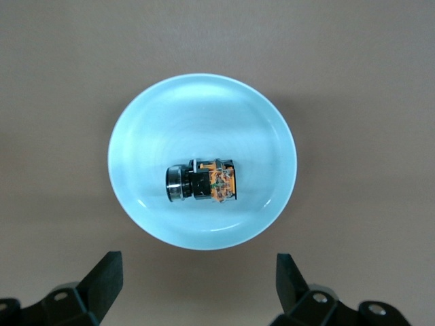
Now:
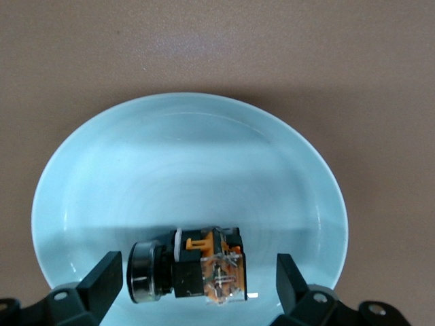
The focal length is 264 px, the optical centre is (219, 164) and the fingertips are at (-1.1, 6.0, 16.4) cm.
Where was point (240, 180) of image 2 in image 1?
[233, 129]
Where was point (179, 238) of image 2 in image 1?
[195, 162]
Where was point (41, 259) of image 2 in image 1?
[112, 178]
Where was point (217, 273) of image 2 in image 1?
[218, 181]
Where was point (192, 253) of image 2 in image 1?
[203, 169]
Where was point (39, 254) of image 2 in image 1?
[111, 174]
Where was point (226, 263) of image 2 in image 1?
[224, 174]
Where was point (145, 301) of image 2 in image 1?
[177, 201]
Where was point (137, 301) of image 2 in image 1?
[172, 200]
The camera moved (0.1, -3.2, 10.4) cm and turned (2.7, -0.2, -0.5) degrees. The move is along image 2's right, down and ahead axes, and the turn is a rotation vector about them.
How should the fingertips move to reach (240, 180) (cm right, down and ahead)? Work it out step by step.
In image 1: (233, 129)
Lens distortion: small
Without the rotation = (233, 129) rotated by (-2.7, 0.2, 0.5) degrees = (234, 142)
Shift in y = 142 - 180 = -38 px
Pixels from centre = 142 - 164 = -22 px
Depth = (focal length * move down - pixels from centre * move ahead) / shift = (264 * (-3.2) - (-22) * 10.4) / (-38) = (-844.8 - (-228.8)) / (-38) = -616 / (-38) = 16.2 cm
Right of the camera = (x - centre x) * depth / focal length = (240 - 219) * 16.2 / 264 = 1.3 cm
Down from the camera = (y - centre y) * depth / focal length = (180 - 164) * 16.2 / 264 = 1.0 cm
From the fingertips = (right, down, depth) - fingertips = (1.3, 1.0, 16.2) - (-1.1, 6.0, 16.4) = (2.4, -5.0, -0.2) cm
Between the fingers? no
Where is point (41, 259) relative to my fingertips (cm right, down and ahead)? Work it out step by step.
In image 1: (112, 178)
Lens distortion: small
Without the rotation = (112, 178) rotated by (-2.7, 0.2, 0.5) degrees = (113, 190)
Shift in x = 113 - 41 = 72 px
Pixels from centre = 113 - 219 = -106 px
Depth = (focal length * move right - pixels from centre * move ahead) / shift = (264 * 0.1 - (-106) * 10.4) / 72 = (26.4 - (-1102.4)) / 72 = 1128.8 / 72 = 15.7 cm
Right of the camera ≈ -10.7 cm
Down from the camera ≈ 5.8 cm
From the fingertips = (right, down, depth) - fingertips = (-10.7, 5.8, 15.7) - (-1.1, 6.0, 16.4) = (-9.6, -0.2, -0.7) cm
Between the fingers? no
